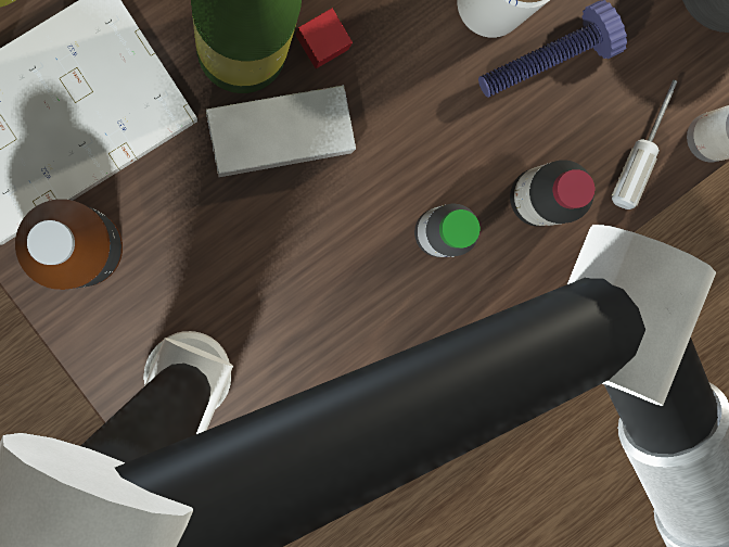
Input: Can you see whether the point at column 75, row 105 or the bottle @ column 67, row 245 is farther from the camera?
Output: point at column 75, row 105
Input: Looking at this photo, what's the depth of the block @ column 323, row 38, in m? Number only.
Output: 0.932
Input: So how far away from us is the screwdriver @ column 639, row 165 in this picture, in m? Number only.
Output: 0.978
